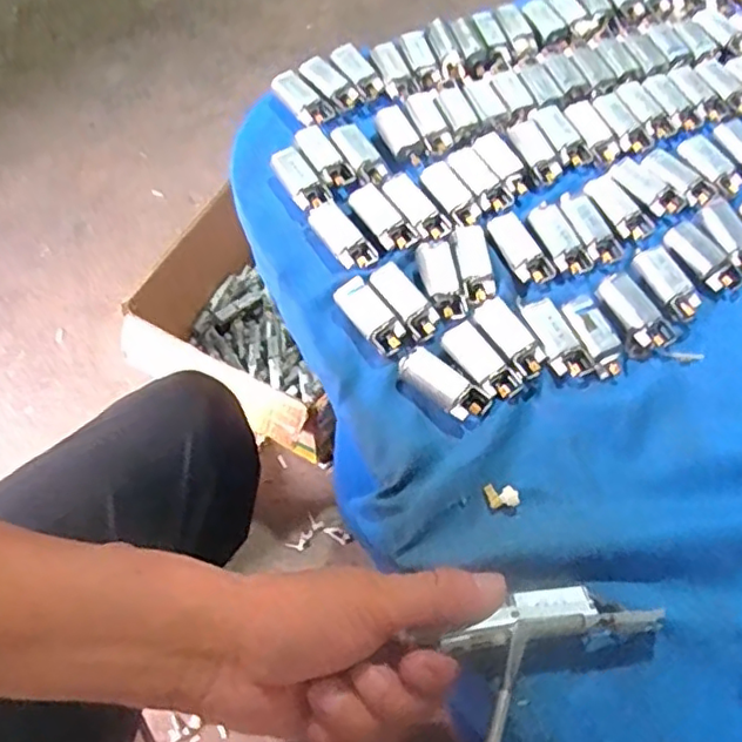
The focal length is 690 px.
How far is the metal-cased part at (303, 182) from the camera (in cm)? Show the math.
Opposite edges: (278, 150), (317, 206)
Physical span ≈ 4.0 cm
Apparent span = √((317 − 278)² + (206 − 150)²) = 68 px
Depth = focal length × physical span ÷ apparent span = 690 × 4.0 ÷ 68 = 40.6 cm
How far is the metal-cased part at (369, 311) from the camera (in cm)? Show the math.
Opposite edges: (342, 284), (399, 350)
Physical span ≈ 4.7 cm
Apparent span = √((399 − 342)² + (350 − 284)²) = 87 px
Depth = focal length × physical span ÷ apparent span = 690 × 4.7 ÷ 87 = 37.3 cm
